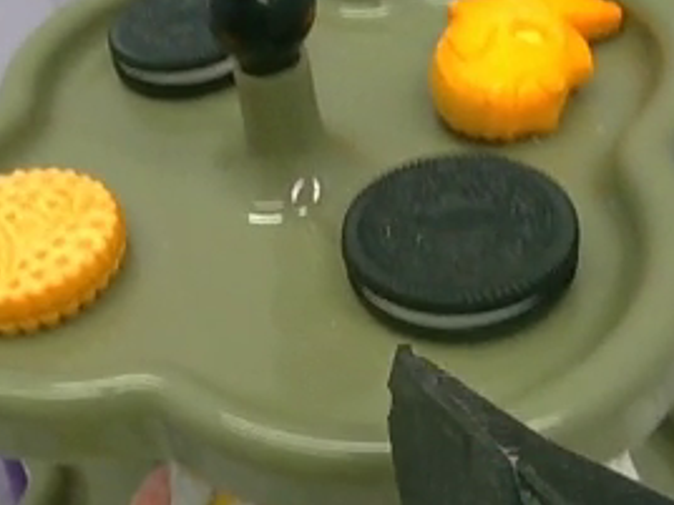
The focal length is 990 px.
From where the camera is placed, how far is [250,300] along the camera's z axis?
0.675 ft

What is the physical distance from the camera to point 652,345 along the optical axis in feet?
0.572

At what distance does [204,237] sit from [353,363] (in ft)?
0.169

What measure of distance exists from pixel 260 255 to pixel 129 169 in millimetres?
49

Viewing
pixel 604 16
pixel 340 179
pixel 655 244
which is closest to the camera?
pixel 655 244

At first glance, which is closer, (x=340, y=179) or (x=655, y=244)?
(x=655, y=244)

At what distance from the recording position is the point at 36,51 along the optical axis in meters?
0.273

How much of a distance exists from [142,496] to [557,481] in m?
0.199

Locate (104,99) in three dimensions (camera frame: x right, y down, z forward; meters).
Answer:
(-0.064, -0.042, 0.267)

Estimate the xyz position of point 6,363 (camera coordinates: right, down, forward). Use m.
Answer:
(-0.069, 0.023, 0.198)

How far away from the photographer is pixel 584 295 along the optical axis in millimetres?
193

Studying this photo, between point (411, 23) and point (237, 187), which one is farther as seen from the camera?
point (411, 23)

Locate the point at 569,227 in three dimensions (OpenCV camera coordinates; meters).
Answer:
(0.043, -0.005, 0.196)

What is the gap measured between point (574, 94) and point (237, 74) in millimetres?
79

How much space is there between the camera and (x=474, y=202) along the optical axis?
0.669ft

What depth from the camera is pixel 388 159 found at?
0.757 feet

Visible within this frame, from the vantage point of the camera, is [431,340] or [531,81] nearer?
[431,340]

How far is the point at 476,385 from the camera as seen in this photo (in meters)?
0.182

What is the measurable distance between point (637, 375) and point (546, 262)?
2.9cm

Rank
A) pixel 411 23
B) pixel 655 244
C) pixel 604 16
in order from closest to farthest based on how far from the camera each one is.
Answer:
pixel 655 244 < pixel 604 16 < pixel 411 23

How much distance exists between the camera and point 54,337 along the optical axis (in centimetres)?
20.4

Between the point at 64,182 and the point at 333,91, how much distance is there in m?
0.072

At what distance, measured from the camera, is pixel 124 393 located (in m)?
0.181
